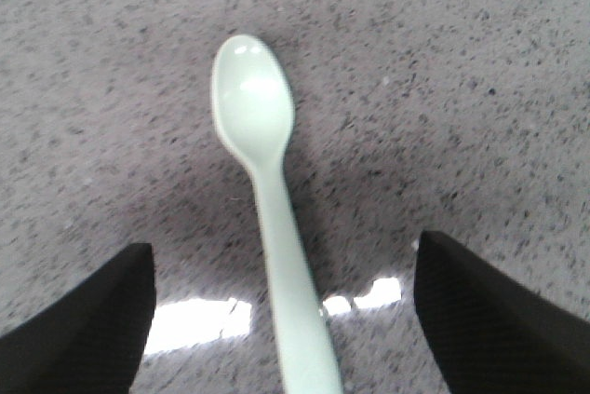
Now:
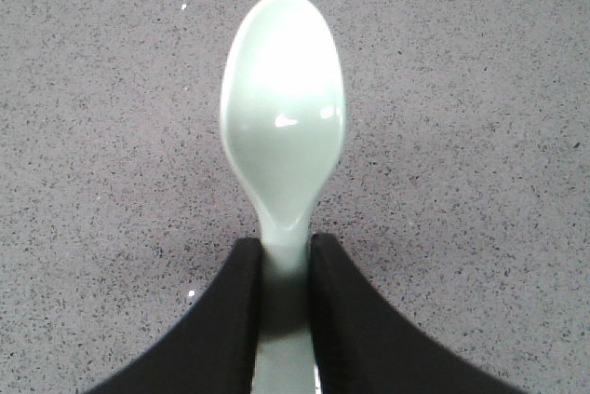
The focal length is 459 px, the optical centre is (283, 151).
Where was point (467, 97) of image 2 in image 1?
[546, 35]
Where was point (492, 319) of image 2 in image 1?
out of view
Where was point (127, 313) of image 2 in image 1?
out of view
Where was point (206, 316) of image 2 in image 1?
on the gripper
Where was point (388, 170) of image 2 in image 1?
[402, 184]
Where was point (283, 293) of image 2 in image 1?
moved
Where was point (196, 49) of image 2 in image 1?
out of view
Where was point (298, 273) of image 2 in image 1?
moved
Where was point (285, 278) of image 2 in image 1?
moved
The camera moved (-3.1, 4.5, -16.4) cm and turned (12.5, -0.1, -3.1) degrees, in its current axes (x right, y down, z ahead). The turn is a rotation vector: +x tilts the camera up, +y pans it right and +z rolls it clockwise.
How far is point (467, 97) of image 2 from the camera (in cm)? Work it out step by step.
Same point in image 1: (546, 35)
Lens distortion: small
Without the rotation = (546, 35) rotated by (-12.5, 0.1, 3.1) degrees = (543, 151)
Disparity in x = 543 − 467 = 76 px
Pixels from centre = 543 − 283 = 260 px
Depth = (focal length × move right − pixels from centre × move ahead) ÷ disparity = (459 × (-3.1) − 260 × (-16.4)) ÷ 76 = (-1422.9 − (-4264)) ÷ 76 = 2841.1 ÷ 76 = 37.4 cm
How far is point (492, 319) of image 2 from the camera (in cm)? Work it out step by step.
Same point in image 1: out of view, so can't triangulate
Estimated depth ≈ 32.1 cm
